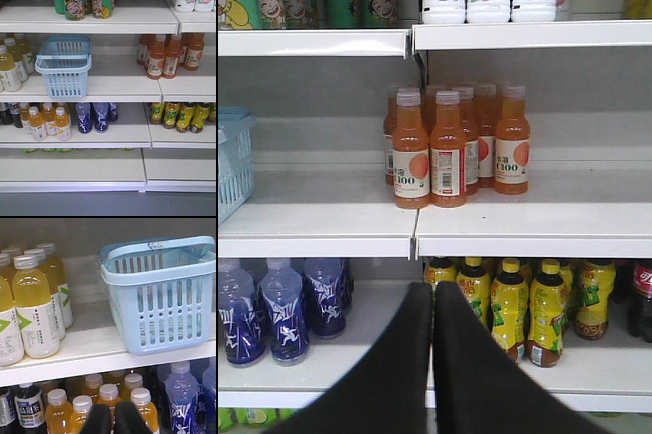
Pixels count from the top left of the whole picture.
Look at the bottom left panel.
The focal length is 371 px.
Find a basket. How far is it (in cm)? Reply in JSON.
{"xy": [162, 294], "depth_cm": 60.6}
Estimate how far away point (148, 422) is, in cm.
75.5
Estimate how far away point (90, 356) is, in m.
0.678
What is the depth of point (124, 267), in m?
0.802
